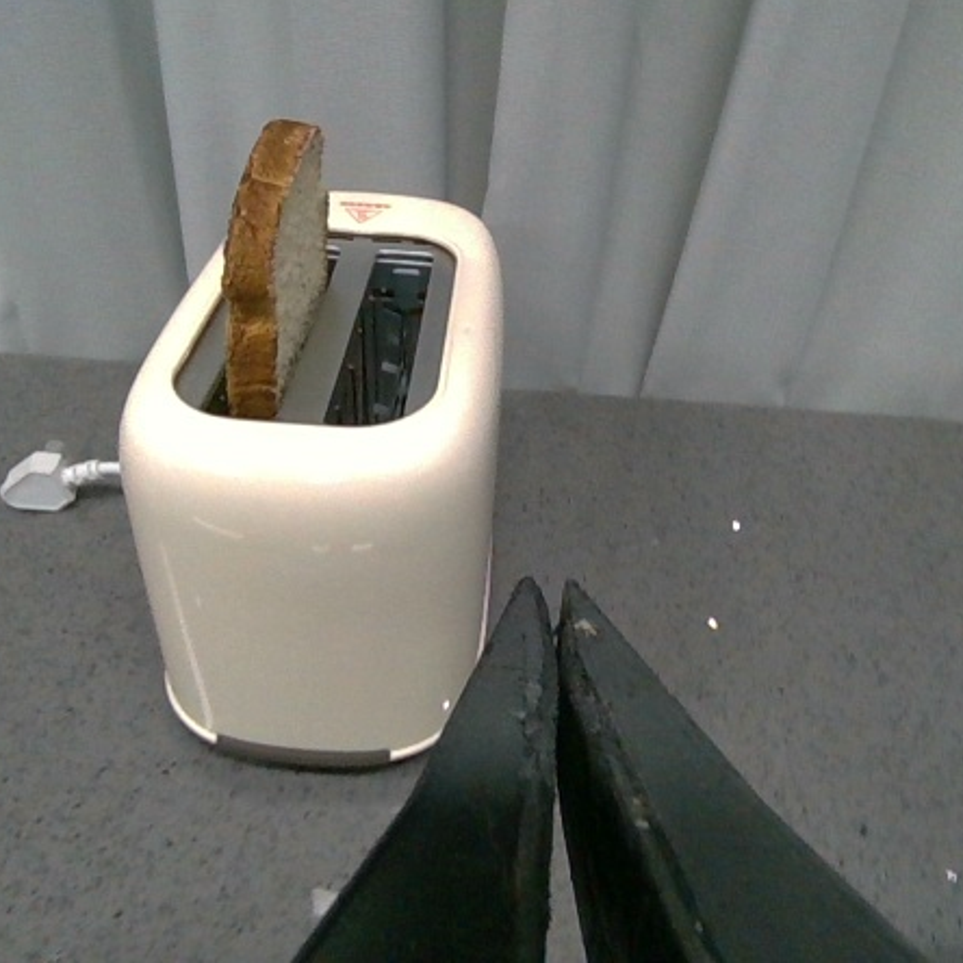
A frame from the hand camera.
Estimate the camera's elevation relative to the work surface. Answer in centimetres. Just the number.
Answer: 31.9
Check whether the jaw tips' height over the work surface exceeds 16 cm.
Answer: yes
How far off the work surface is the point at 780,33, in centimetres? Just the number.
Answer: 24.1
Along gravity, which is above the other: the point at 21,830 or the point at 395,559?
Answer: point at 395,559
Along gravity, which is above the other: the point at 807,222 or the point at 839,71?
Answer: point at 839,71
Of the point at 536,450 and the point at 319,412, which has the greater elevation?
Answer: point at 319,412
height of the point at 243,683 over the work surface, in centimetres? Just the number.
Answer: 6.0
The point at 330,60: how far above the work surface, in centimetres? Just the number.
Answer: 21.0
